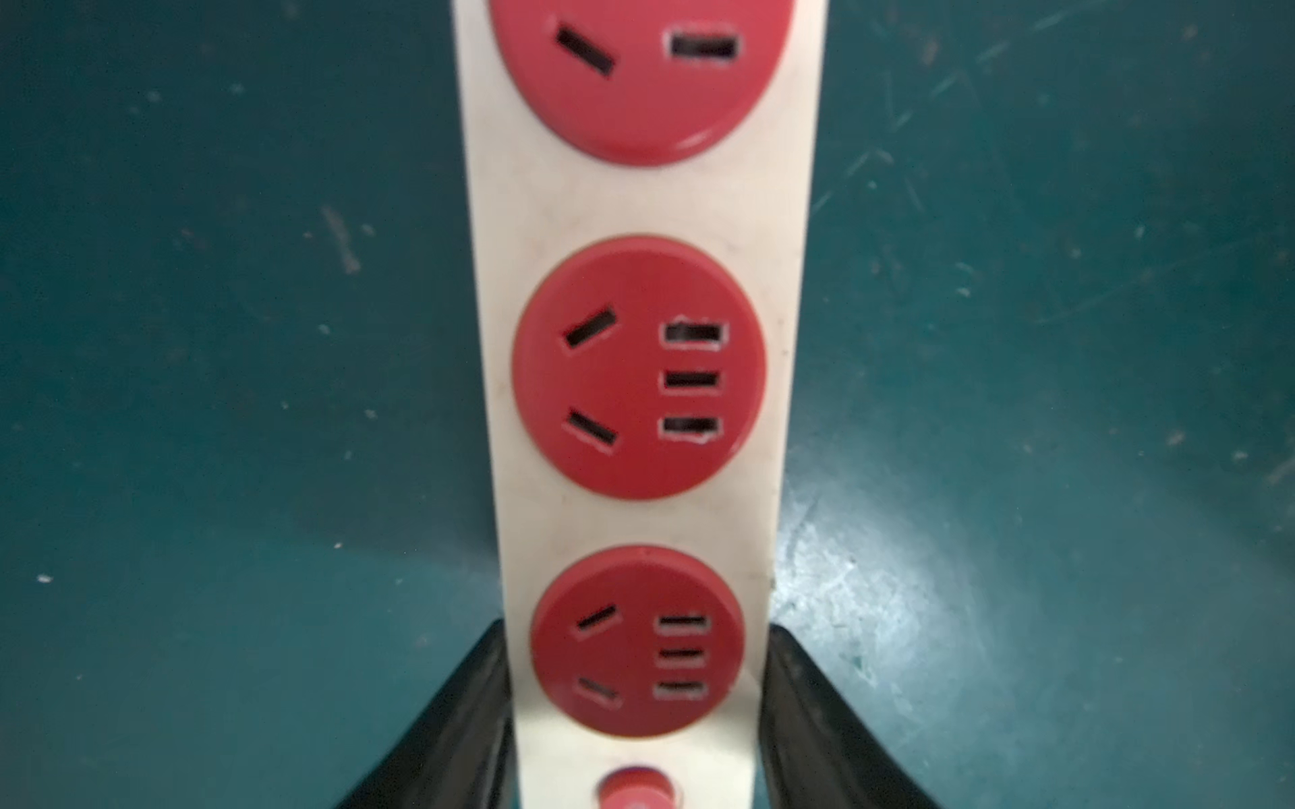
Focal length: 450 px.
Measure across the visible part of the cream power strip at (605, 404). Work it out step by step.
True size ≈ 4.3 cm
Edge pixels: (486, 404), (789, 404)
Size in the image = 789 − 486 = 303 px
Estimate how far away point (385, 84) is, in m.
0.078
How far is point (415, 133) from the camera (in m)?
0.080
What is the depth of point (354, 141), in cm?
8.0
